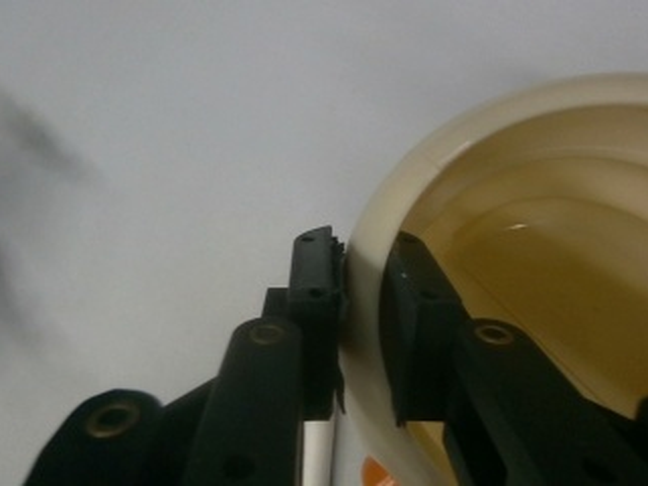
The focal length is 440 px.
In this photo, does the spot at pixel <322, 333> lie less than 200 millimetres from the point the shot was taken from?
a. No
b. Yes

b

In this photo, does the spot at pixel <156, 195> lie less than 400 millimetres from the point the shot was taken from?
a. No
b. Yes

b

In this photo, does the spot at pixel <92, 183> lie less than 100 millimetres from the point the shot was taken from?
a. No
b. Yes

a

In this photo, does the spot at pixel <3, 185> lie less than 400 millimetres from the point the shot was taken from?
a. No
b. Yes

b

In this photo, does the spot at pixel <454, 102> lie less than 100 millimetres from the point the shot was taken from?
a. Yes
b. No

b

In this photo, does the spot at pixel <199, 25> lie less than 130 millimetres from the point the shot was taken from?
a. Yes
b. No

b

